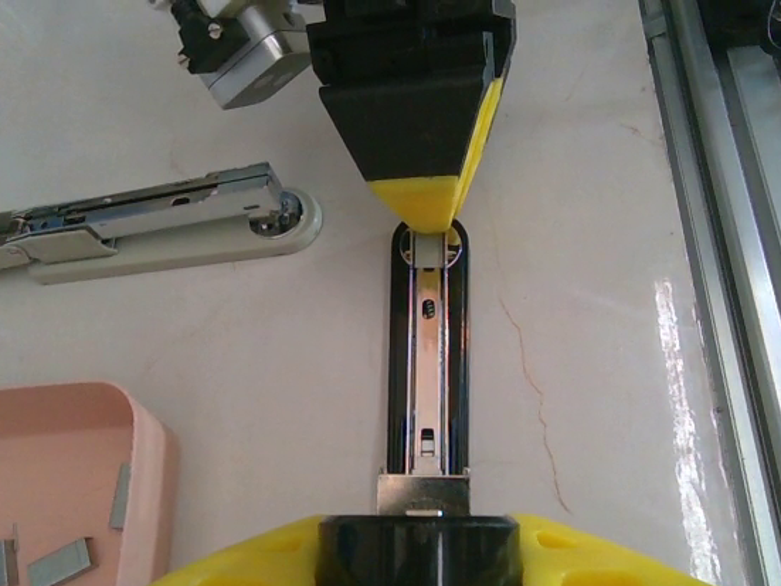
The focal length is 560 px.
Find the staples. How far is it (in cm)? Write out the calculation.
Position in the image: (58, 566)
Edge pixels: (29, 582), (90, 551)
Size in the image = sqrt((90 - 29)**2 + (582 - 551)**2) = 68 px
Physical size ~ 2.7 cm
Distance = focal length * physical size / size in the image = 560 * 2.7 / 68 = 22.2 cm
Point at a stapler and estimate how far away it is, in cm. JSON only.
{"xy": [427, 369], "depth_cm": 24.5}
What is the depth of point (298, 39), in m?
0.221
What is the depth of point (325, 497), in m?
0.230
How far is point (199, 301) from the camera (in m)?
0.273
